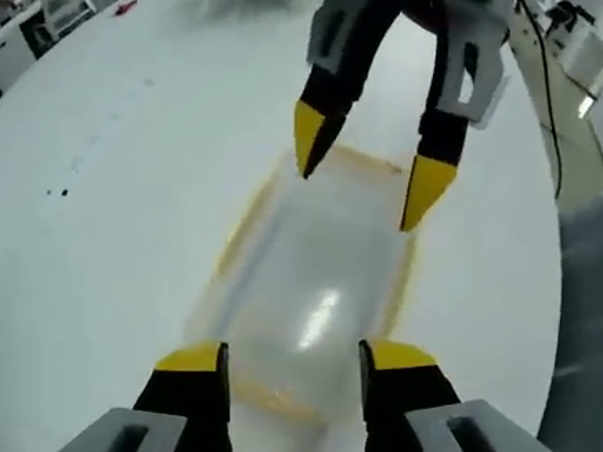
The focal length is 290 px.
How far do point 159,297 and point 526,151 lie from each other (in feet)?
1.575

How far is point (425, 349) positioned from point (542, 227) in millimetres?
217

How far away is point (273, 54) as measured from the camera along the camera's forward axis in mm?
389

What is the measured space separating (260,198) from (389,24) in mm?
192

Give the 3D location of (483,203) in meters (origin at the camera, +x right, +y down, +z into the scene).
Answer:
(0.200, -0.021, 0.278)

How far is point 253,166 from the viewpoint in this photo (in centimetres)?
29.2

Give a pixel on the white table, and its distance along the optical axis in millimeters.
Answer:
[97,192], 274 millimeters

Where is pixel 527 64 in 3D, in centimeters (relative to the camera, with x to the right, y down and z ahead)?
(193.6, -132.1, 164.0)

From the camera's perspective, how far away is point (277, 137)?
310 mm

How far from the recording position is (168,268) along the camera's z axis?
241mm

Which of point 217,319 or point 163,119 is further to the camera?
point 163,119

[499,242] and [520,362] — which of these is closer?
[520,362]

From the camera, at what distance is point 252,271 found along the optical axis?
0.243 m

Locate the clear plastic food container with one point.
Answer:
[311,289]

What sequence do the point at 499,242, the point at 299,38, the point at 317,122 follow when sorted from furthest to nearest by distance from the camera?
the point at 299,38 > the point at 499,242 > the point at 317,122

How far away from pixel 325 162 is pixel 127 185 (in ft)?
0.709

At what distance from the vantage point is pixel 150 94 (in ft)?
1.142

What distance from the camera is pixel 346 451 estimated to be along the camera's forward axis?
0.177m

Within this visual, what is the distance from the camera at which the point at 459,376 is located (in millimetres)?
201
